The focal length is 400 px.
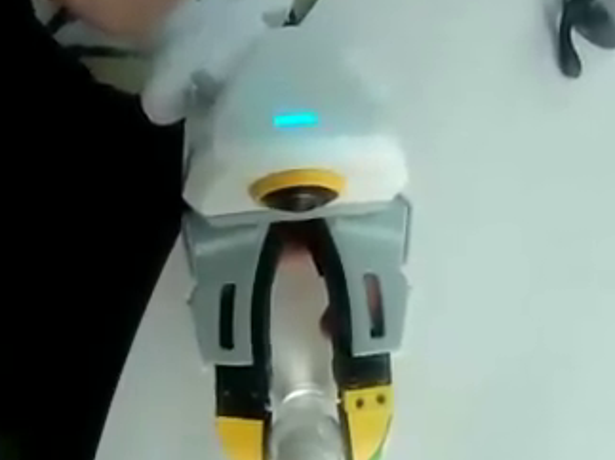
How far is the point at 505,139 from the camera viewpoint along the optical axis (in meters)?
0.247

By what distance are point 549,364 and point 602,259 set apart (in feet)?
0.286

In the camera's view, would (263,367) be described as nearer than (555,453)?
Yes

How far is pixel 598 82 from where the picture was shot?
26.0 centimetres

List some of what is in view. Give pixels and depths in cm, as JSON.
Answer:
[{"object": "bottle", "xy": [303, 436], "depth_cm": 14.4}]

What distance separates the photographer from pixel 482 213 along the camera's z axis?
0.777 ft

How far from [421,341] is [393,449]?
0.068 metres

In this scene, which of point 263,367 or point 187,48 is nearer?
point 187,48

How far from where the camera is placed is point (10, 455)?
24.3 cm

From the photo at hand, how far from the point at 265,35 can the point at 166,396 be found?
0.670 ft

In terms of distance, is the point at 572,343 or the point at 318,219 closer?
the point at 318,219

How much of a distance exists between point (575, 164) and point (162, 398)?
321mm

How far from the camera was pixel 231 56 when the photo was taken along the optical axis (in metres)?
0.108

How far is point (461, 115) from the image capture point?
0.818ft

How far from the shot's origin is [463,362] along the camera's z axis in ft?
0.721

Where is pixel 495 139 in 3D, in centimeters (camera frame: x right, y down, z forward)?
(12.4, -6.4, 24.6)

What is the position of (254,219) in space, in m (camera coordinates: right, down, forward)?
(-0.021, -0.004, 0.158)

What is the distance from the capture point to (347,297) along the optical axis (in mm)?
159
